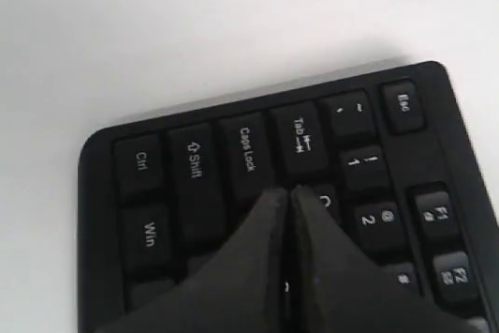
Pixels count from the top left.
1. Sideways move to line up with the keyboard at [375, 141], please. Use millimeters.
31 mm right
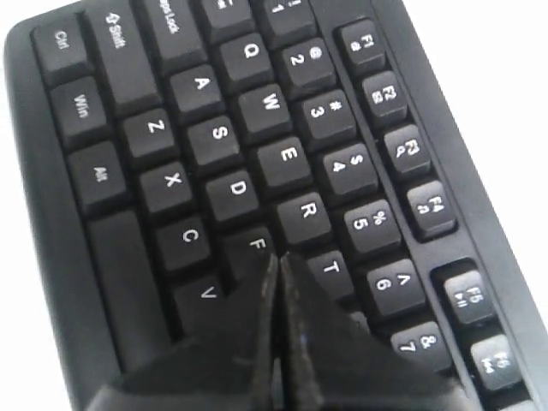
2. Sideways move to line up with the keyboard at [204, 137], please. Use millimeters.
24 mm left
